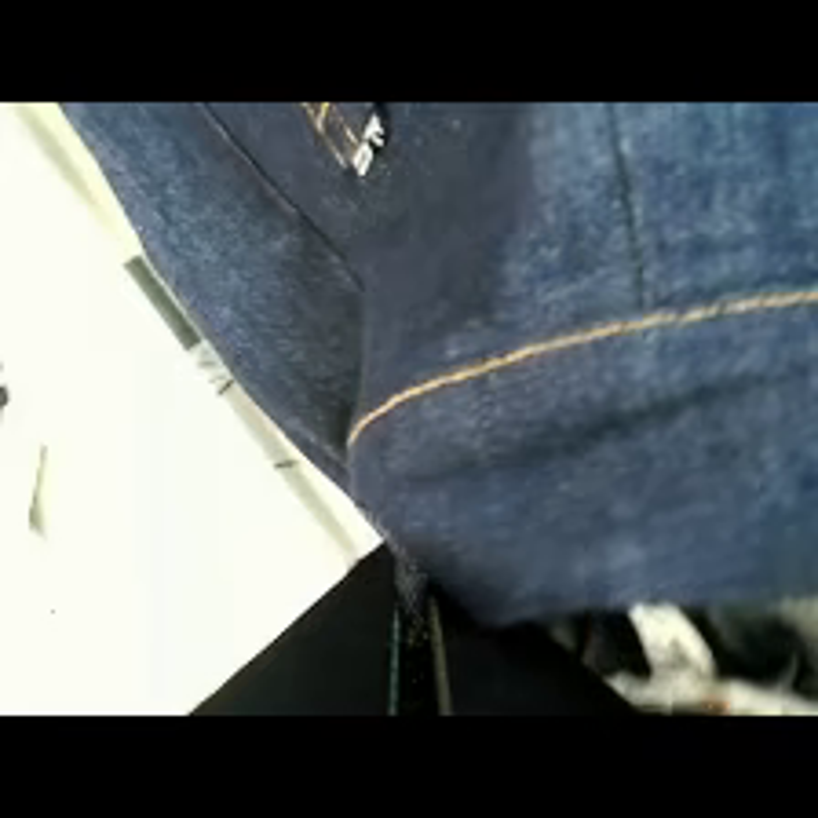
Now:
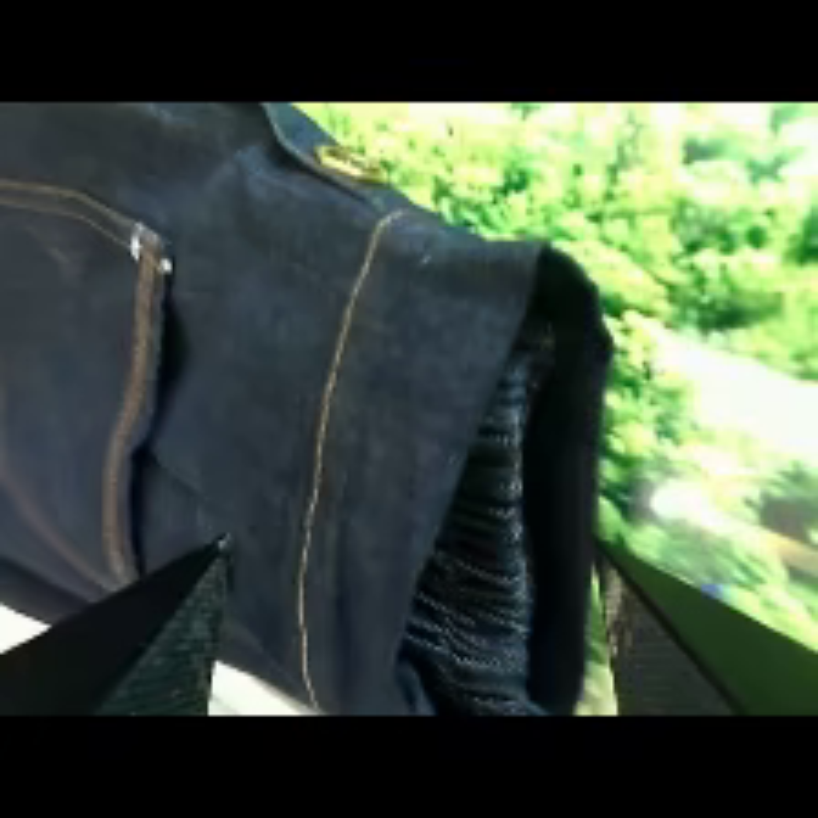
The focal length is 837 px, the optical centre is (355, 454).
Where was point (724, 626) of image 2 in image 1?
on the gripper
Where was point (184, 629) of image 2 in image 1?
on the gripper
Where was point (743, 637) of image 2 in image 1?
on the gripper
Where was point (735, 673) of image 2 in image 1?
on the gripper
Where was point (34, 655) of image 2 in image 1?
on the gripper
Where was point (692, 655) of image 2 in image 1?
on the gripper
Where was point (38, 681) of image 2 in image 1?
on the gripper
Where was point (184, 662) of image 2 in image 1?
on the gripper
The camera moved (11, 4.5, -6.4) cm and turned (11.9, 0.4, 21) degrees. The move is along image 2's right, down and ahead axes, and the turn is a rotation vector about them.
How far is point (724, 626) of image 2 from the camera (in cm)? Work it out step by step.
In image 1: it moves with the camera, so can't triangulate
Depth by eye ≈ 12.9 cm
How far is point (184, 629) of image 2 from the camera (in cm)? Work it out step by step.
In image 1: it moves with the camera, so can't triangulate
Depth by eye ≈ 14.4 cm
